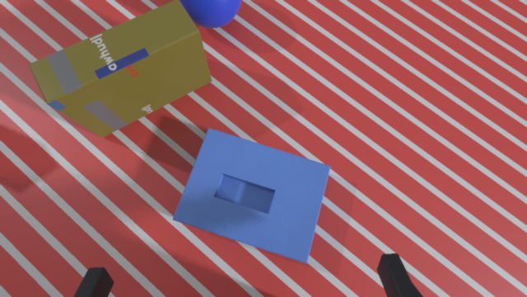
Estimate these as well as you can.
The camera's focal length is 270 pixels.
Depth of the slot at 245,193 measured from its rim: 8mm
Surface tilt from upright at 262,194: 89 degrees
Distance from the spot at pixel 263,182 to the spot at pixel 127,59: 85mm
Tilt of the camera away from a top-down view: 16 degrees
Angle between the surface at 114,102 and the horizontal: 90 degrees
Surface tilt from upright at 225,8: 13 degrees
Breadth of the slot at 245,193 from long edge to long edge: 13mm
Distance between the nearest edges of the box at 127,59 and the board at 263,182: 32mm
